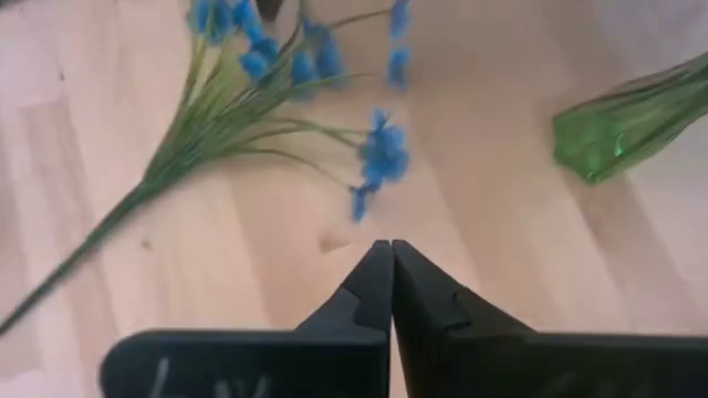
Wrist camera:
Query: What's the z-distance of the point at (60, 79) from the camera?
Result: approximately 26.3cm
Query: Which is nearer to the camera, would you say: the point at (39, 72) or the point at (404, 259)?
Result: the point at (404, 259)
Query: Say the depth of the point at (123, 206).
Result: approximately 24.6cm
